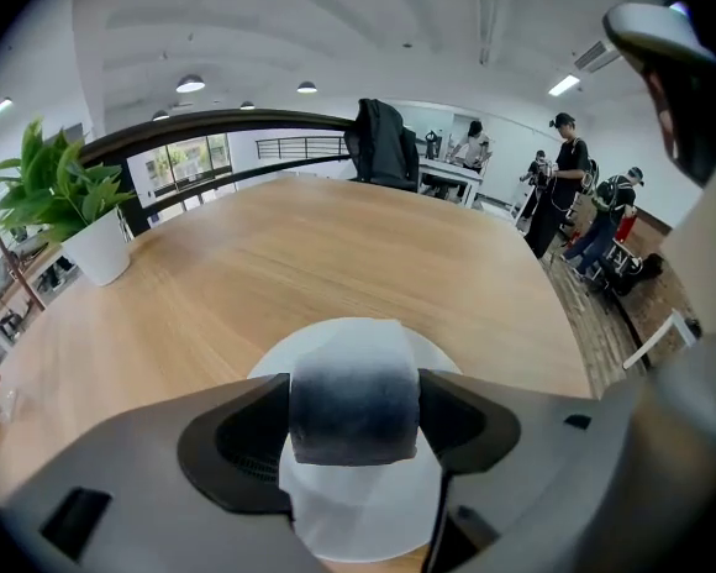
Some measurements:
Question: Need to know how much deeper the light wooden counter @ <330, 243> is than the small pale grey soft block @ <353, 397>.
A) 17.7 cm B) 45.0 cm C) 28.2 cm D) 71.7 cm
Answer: A

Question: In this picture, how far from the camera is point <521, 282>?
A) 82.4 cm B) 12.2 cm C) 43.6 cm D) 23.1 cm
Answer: D

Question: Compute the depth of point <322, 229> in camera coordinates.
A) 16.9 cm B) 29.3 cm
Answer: B

